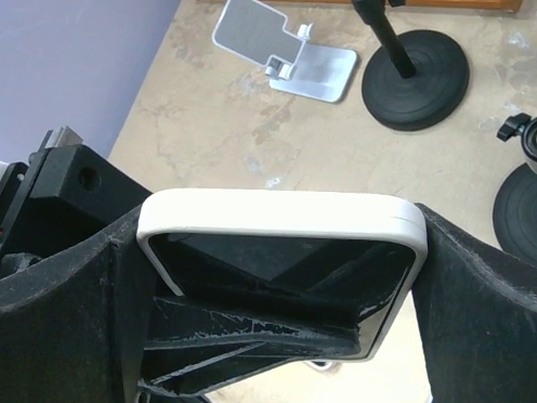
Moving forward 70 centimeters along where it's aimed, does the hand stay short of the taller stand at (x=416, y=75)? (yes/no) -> no
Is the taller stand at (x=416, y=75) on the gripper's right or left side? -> right
